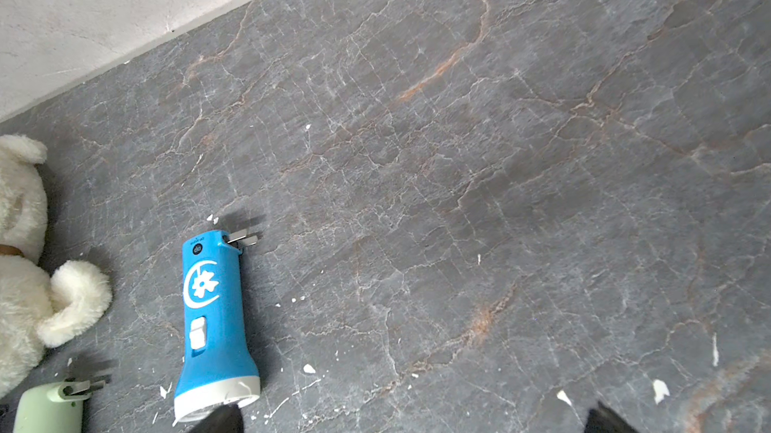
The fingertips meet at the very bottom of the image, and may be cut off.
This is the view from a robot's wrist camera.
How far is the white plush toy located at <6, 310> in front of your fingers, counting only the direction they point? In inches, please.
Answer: About 5.5 inches along the axis.
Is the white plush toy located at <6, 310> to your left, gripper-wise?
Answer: yes
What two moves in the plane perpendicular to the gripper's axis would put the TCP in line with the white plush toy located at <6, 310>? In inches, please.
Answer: Go 12.0 inches left and 3.3 inches down.
